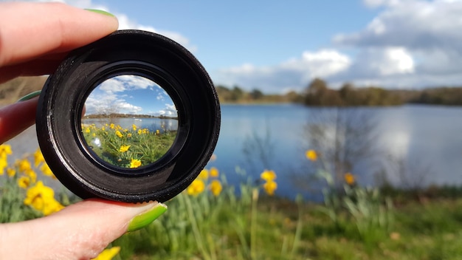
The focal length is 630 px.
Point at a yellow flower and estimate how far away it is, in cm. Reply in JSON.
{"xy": [42, 199], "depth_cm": 129.8}
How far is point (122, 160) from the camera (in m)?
0.800
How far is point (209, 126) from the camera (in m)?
0.795
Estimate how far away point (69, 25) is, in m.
0.745
